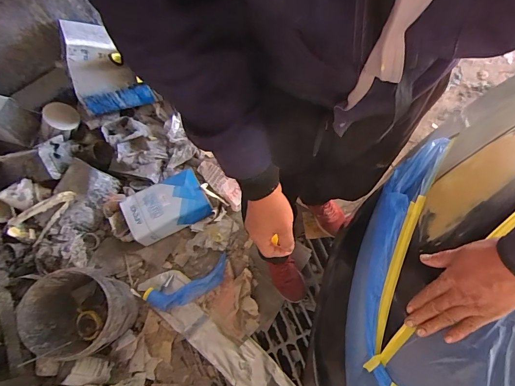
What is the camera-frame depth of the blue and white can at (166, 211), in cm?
124.0
